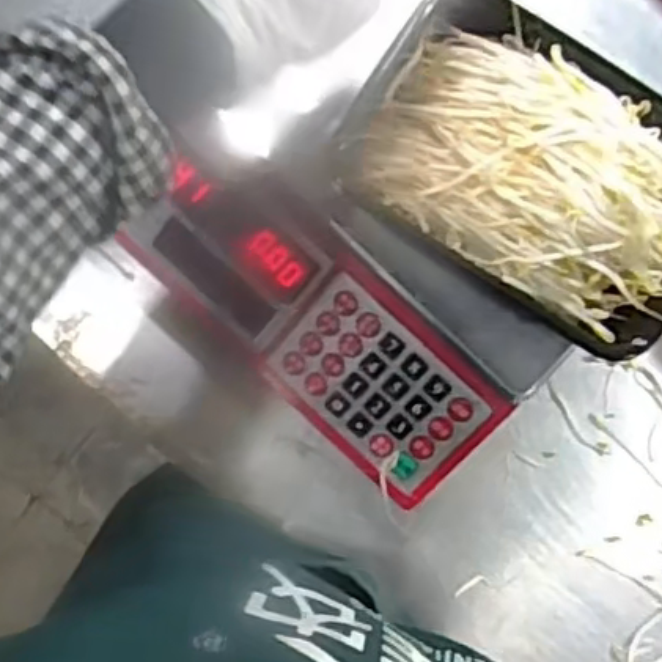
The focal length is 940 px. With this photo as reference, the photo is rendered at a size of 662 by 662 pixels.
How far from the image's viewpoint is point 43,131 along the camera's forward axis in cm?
32.5

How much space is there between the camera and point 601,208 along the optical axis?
0.441 metres

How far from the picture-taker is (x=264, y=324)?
56.2 centimetres

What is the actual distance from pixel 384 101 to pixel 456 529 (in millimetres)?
278

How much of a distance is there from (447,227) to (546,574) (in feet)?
0.855

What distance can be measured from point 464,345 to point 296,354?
3.99 inches

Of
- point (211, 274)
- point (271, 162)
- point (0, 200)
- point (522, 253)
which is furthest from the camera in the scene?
point (211, 274)

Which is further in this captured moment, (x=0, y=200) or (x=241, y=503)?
(x=241, y=503)

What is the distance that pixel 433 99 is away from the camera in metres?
0.467

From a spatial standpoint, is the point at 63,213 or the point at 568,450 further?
the point at 568,450

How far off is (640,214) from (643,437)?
0.218 m

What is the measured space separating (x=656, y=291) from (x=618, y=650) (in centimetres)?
27.2

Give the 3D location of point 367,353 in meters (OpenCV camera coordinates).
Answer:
(0.022, 0.013, 0.560)

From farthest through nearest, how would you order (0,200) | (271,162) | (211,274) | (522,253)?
(211,274), (271,162), (522,253), (0,200)

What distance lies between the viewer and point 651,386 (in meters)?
0.618

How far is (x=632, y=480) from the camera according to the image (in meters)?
0.613

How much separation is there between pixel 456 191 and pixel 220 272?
16.2 cm

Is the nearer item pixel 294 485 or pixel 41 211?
pixel 41 211

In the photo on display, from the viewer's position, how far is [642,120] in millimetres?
465

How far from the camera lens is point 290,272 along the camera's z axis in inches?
21.80

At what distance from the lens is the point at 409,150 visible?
1.561ft

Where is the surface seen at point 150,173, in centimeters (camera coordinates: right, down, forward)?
(-6.4, -5.5, 34.3)

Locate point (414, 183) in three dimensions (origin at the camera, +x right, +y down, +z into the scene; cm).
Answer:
(4.2, -7.3, 47.7)
